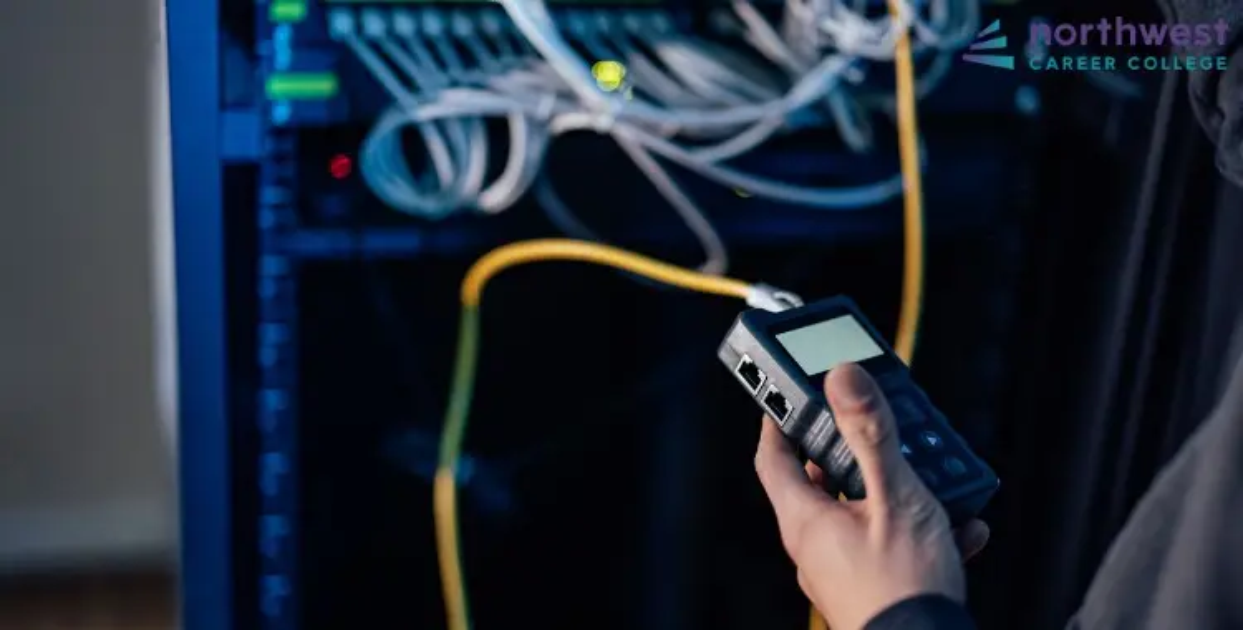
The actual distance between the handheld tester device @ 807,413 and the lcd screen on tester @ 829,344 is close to 4 cm.
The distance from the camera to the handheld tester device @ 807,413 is 81 cm.
